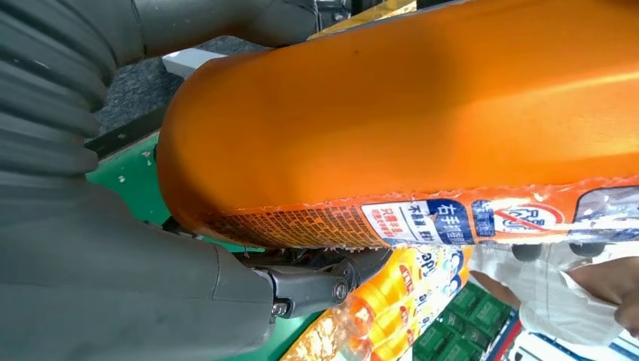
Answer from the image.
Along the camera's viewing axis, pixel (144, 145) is nine inches out.
